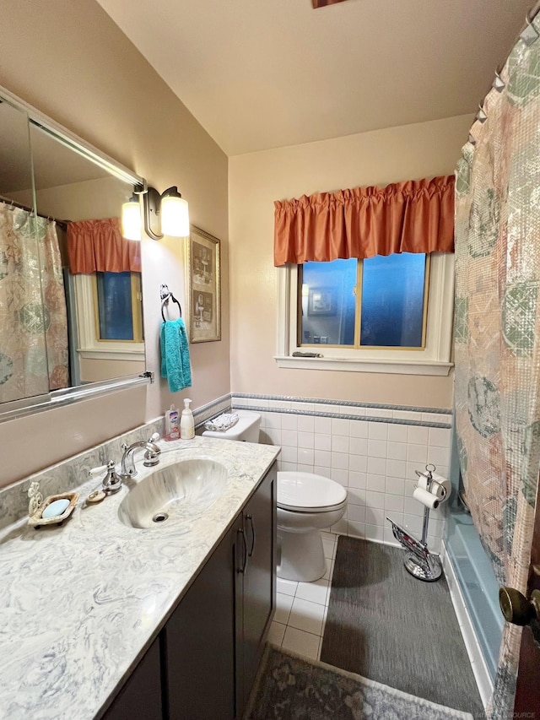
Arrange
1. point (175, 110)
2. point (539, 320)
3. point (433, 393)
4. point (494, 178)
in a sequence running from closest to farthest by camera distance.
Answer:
1. point (539, 320)
2. point (494, 178)
3. point (175, 110)
4. point (433, 393)

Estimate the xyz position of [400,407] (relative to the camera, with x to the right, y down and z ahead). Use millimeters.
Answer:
(787, 285, 1849)

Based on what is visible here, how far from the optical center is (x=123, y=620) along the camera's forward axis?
55 cm

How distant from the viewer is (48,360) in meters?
0.94

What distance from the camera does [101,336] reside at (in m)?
1.13

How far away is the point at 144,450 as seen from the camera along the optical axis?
128 centimetres

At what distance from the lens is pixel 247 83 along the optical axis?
141 centimetres

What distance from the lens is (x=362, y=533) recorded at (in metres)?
1.98

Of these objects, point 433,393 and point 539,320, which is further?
point 433,393

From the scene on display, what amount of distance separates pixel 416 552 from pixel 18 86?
8.42 ft

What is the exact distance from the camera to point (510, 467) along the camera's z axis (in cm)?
79

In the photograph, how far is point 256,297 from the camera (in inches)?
81.6

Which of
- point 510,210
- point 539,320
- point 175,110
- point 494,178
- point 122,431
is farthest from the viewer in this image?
point 175,110

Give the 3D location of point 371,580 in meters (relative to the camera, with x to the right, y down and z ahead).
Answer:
(0.55, 1.19, 1.66)

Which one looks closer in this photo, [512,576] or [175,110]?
[512,576]

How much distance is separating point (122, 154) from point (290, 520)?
180 cm

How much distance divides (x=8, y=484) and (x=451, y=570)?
1978mm

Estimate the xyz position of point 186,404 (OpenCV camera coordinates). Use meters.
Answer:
(-0.40, 0.21, 1.46)

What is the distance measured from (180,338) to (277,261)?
851 millimetres

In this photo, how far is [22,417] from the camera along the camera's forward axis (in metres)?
0.87

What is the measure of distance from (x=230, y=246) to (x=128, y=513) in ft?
5.55

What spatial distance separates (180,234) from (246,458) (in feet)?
3.29

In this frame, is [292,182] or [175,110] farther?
[292,182]
